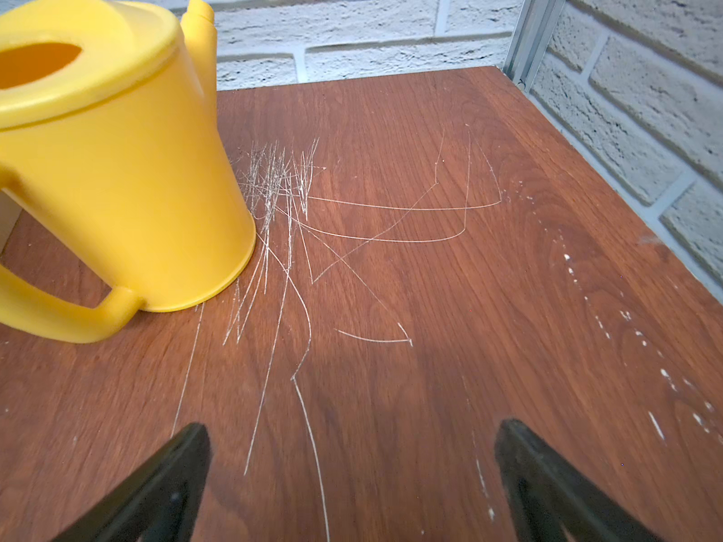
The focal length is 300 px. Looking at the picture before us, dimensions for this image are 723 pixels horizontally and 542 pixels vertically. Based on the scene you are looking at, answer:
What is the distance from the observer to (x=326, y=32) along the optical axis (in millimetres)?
353

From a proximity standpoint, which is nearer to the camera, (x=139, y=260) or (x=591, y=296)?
(x=139, y=260)

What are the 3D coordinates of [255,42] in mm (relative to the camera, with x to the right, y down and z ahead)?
(-124, -249, 349)

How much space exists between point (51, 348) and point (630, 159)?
471mm

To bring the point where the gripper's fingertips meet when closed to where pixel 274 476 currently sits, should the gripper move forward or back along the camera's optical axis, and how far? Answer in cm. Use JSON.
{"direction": "forward", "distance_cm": 4.4}

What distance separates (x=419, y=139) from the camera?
286 mm

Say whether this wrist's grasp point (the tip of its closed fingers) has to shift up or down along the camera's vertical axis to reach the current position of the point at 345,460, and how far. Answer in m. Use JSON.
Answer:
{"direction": "down", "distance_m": 0.034}

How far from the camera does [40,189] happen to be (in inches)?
4.47

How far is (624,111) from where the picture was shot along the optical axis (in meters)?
0.288

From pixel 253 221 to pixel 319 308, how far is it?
7.9cm

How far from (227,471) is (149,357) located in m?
0.077

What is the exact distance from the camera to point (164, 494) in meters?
0.078

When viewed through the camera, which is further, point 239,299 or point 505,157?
point 505,157

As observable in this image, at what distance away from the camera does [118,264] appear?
0.150 metres

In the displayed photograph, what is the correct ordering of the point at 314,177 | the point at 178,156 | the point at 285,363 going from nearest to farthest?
the point at 178,156 < the point at 285,363 < the point at 314,177

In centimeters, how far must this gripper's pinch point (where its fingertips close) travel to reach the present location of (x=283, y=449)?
6.9

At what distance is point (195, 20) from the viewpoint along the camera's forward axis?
181mm

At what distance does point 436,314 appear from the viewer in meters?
0.186

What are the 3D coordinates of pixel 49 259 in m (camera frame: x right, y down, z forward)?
(-0.220, -0.008, 0.209)

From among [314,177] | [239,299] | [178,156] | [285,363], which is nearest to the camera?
[178,156]

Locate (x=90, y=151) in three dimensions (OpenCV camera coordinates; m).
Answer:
(-0.101, -0.042, 0.110)

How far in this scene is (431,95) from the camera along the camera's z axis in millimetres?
330

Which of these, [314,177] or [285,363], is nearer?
[285,363]

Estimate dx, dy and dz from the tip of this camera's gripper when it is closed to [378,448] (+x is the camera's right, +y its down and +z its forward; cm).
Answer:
(0.9, 3.0, 5.1)

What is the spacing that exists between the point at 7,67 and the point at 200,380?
15.1 cm

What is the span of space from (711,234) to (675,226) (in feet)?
0.079

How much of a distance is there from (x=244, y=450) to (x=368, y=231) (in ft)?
0.478
